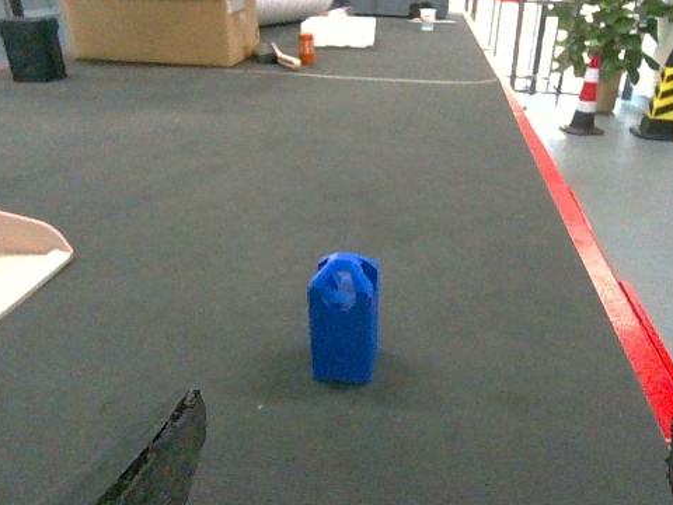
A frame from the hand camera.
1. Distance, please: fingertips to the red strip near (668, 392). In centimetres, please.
39.0 centimetres
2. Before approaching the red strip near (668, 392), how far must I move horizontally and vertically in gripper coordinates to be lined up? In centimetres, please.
right by 20.3 centimetres, down by 22.4 centimetres
